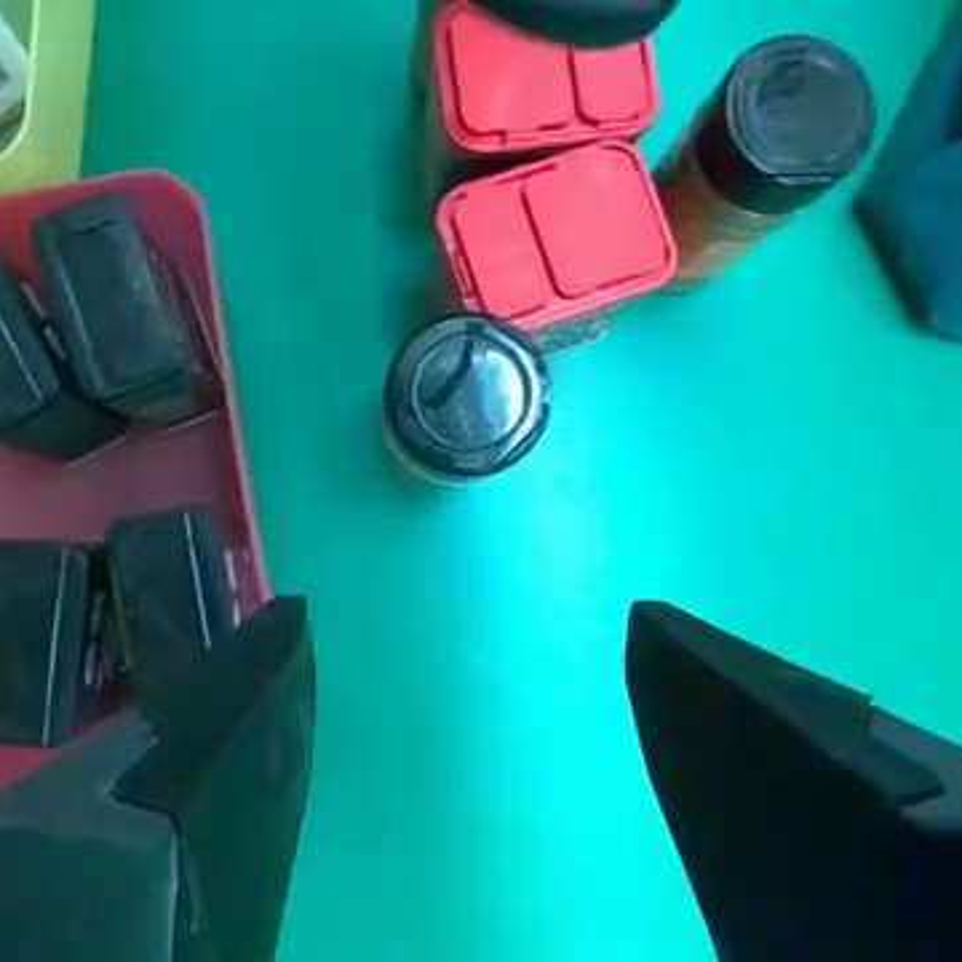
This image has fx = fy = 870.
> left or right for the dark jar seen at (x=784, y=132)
right
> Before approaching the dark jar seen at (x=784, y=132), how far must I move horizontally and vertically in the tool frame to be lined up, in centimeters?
right by 10cm, up by 6cm
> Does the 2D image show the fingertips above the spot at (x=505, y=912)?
yes
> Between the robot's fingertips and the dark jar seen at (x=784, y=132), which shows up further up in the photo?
the dark jar seen at (x=784, y=132)
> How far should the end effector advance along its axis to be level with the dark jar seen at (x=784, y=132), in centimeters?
16cm
